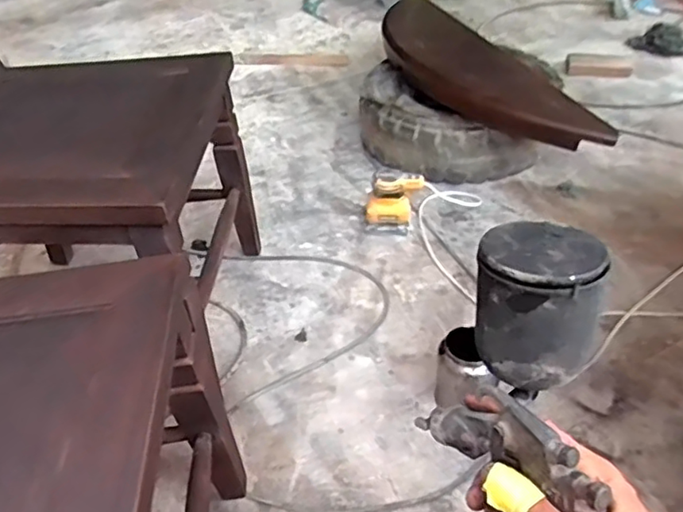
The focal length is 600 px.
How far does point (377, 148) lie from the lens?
163.7 centimetres

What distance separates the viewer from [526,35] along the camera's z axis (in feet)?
8.27

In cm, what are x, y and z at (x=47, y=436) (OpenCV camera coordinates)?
(-24.0, 14.7, 47.7)

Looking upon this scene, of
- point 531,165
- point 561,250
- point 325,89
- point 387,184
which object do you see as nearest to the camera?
point 561,250

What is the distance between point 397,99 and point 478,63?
0.24 meters

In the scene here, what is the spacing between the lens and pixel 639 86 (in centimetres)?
201.0

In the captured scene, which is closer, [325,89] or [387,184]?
[387,184]

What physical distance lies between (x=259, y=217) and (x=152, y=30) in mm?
1350

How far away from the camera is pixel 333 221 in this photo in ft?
4.89

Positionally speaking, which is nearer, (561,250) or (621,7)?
(561,250)

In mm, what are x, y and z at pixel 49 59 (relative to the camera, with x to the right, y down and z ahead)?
(-1076, -720, 2197)

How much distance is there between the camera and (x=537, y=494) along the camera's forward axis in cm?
35.7

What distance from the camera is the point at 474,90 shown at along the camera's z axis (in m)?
1.56

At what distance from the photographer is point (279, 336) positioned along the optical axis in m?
1.18

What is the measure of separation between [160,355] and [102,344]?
0.183 ft

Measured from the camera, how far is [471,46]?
5.651 feet

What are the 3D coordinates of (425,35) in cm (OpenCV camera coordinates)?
(23.8, -63.4, 176.5)

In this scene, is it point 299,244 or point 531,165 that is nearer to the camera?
point 299,244

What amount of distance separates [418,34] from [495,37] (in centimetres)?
84.1

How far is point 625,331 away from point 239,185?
0.80 metres

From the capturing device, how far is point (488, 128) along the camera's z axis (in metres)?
1.52

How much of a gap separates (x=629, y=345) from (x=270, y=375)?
0.66 meters

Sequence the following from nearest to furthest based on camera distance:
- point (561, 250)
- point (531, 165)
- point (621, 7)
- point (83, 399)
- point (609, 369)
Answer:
1. point (561, 250)
2. point (83, 399)
3. point (609, 369)
4. point (531, 165)
5. point (621, 7)
